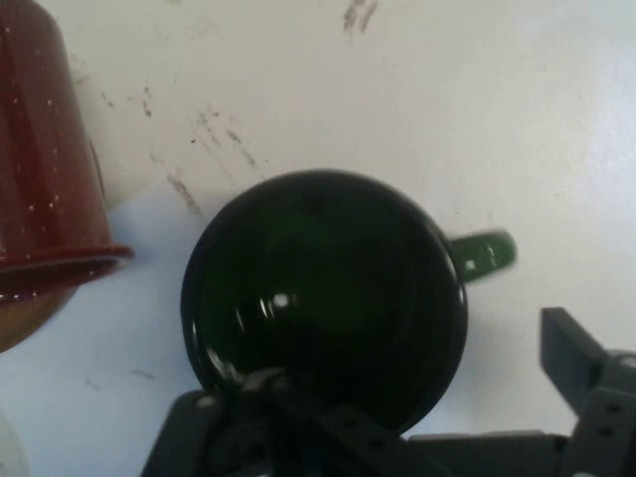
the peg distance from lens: Can't see any peg.
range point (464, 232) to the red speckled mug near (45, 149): 16.8 centimetres.
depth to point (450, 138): 26.2 centimetres.
